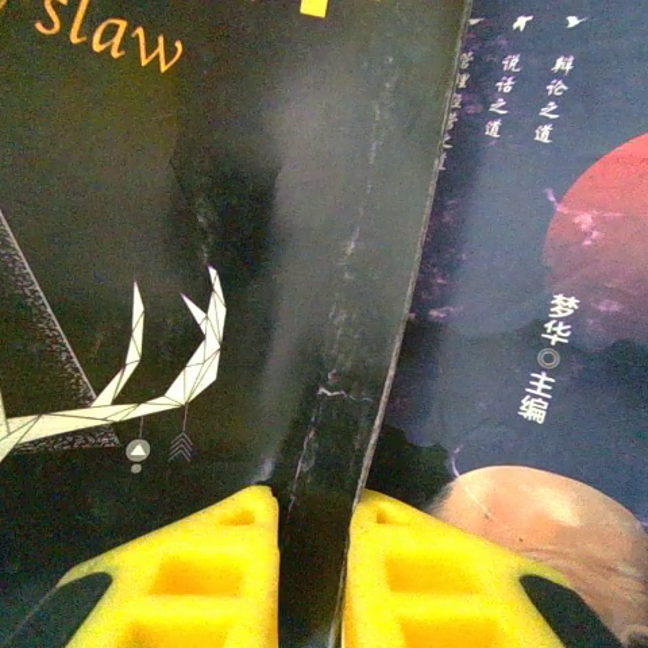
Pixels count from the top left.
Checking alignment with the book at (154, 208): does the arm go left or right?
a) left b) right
a
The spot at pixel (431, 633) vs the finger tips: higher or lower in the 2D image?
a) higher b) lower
b
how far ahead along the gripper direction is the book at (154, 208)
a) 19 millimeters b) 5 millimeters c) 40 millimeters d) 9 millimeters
c
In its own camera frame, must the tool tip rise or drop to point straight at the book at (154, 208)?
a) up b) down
a
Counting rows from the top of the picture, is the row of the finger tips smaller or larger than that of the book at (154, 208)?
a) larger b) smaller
a
